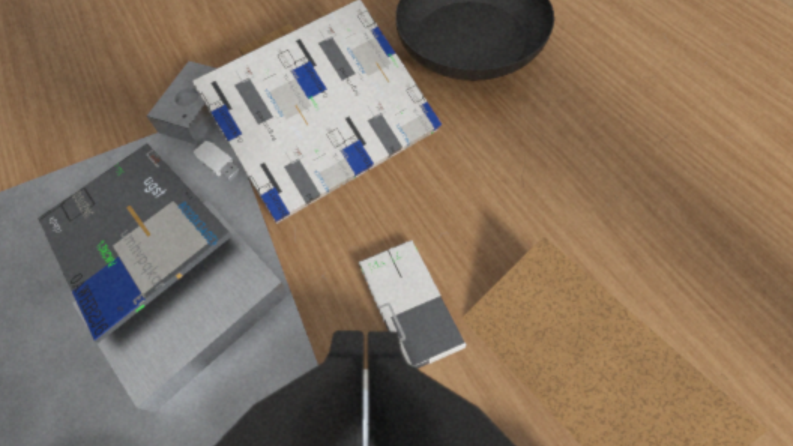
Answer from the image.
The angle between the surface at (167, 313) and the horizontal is 0 degrees.
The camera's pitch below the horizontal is 63 degrees.
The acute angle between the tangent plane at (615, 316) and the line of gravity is 62 degrees.
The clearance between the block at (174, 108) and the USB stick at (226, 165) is 0.008 meters.
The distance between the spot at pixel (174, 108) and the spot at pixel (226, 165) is 0.068 meters.
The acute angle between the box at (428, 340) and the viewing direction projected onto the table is 23 degrees.
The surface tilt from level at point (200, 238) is 14 degrees.
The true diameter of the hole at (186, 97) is 0.021 meters.
